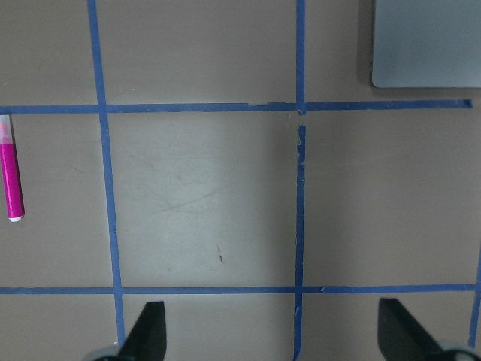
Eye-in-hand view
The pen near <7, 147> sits 41 cm from the gripper's fingertips.
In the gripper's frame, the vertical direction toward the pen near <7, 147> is up.
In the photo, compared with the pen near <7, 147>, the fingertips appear lower.
